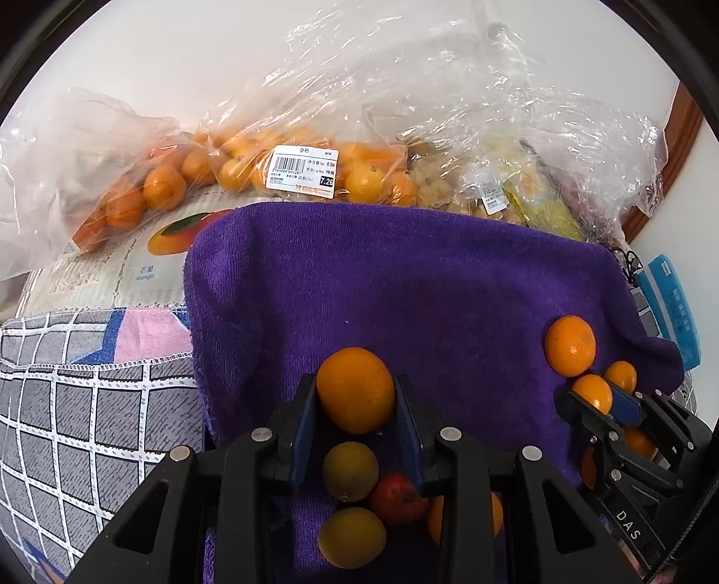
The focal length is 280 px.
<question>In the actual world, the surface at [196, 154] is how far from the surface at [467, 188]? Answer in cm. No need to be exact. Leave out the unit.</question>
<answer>23</answer>
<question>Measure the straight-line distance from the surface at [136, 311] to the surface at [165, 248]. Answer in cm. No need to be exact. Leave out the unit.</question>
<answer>5</answer>
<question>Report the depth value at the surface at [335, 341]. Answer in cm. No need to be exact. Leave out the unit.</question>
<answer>14</answer>
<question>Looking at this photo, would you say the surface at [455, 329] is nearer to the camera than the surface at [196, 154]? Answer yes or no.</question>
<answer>yes</answer>
